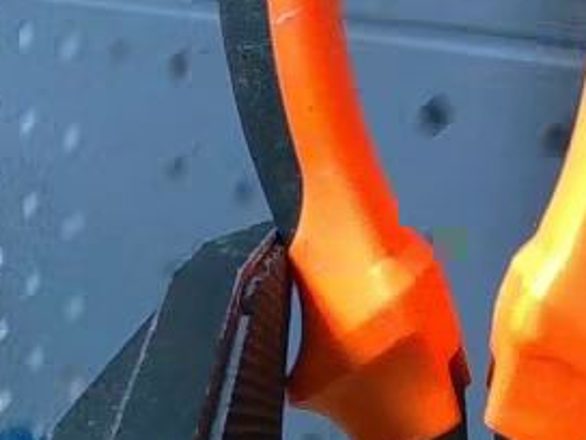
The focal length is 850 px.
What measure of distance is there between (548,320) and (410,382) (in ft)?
0.051

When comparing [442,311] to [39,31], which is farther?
[39,31]

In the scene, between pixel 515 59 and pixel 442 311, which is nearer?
pixel 442 311

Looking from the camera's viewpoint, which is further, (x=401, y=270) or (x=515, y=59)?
(x=515, y=59)

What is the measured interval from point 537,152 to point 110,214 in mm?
134

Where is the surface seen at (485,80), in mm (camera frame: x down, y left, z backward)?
(-24, -33, -144)

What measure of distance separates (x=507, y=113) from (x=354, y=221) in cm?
6.6

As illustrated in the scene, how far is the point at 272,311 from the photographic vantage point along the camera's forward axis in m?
0.085

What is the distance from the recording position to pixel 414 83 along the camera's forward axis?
6.11 inches

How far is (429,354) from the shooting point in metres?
0.087

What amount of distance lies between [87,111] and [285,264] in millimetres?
162

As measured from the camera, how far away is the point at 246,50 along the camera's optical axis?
0.086m

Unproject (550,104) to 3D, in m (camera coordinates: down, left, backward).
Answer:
(-0.019, -0.042, -0.135)

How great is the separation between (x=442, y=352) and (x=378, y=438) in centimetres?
1.1

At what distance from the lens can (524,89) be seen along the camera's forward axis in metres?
0.138

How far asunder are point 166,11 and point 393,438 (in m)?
0.142

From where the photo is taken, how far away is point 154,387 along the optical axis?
0.070m

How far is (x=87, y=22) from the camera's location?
0.230 metres

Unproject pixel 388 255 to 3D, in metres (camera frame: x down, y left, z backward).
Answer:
(0.004, -0.010, -0.086)

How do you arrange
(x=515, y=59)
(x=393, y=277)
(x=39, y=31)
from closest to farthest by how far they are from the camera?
(x=393, y=277) < (x=515, y=59) < (x=39, y=31)

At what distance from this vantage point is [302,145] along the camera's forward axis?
0.086 metres

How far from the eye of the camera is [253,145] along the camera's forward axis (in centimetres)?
8.9

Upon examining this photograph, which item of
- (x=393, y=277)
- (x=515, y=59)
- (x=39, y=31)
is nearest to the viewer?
(x=393, y=277)
